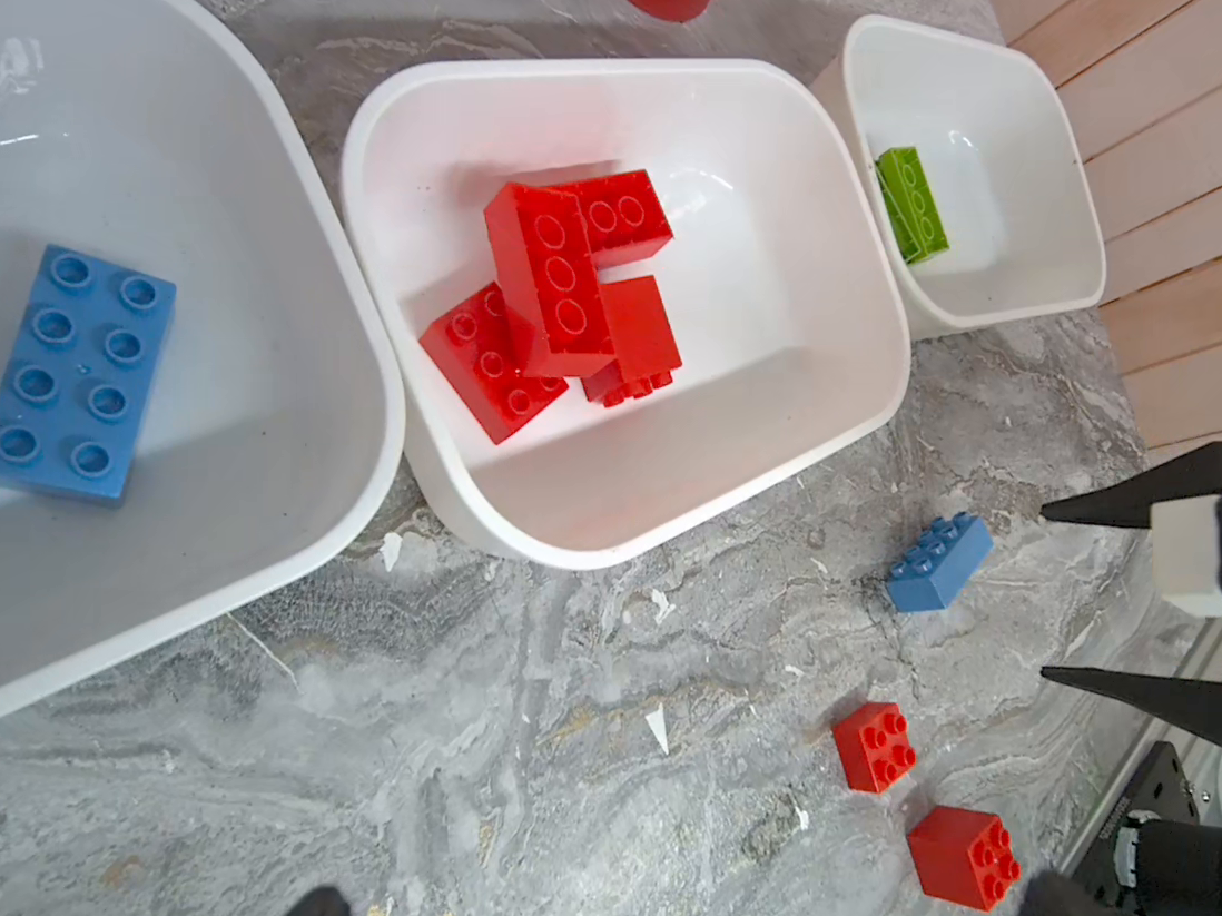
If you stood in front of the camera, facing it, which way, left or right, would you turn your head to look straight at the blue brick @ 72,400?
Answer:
right
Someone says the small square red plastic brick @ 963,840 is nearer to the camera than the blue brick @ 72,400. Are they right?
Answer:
no
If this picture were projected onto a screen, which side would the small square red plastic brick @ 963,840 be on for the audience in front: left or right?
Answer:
right
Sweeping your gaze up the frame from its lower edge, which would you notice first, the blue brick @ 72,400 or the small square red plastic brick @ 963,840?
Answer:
the small square red plastic brick
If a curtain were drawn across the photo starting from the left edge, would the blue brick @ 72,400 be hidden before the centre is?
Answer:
yes
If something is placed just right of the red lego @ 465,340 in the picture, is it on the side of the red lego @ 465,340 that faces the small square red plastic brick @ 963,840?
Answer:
yes
